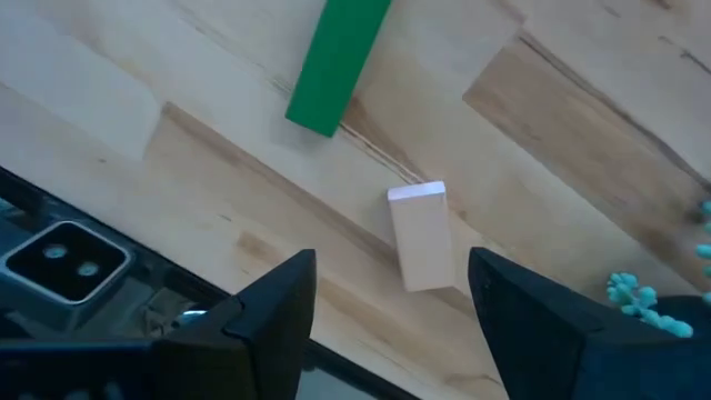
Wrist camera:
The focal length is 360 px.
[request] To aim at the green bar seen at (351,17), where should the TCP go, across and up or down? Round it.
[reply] 1 centimeter to the left, 7 centimeters up.
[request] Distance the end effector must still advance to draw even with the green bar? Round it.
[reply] 7 centimeters.
